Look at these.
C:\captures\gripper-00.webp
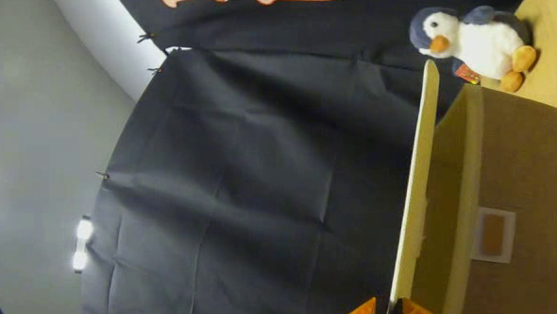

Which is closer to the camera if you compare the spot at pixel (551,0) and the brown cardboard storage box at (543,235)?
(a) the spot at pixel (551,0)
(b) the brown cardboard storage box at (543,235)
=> b
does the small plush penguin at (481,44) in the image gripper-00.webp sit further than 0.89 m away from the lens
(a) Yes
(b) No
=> b
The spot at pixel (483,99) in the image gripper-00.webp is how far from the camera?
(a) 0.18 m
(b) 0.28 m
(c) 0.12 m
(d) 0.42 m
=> a
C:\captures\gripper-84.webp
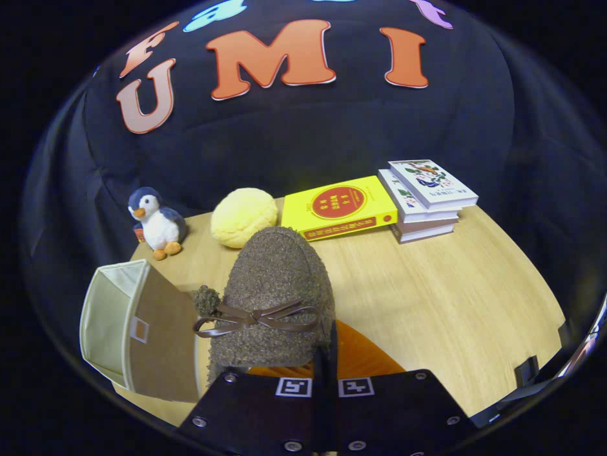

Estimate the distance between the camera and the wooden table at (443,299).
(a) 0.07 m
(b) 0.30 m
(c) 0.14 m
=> b
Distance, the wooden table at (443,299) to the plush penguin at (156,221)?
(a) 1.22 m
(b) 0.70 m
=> b
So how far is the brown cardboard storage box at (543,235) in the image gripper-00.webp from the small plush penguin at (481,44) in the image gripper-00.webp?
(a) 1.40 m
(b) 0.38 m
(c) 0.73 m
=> b
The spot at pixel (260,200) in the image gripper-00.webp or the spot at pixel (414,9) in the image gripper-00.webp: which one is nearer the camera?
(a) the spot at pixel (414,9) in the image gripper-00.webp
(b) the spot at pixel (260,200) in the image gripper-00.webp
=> a
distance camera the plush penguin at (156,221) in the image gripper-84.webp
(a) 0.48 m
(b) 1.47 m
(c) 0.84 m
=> a
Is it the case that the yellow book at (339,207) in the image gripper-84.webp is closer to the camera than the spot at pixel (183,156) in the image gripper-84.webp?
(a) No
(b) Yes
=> b
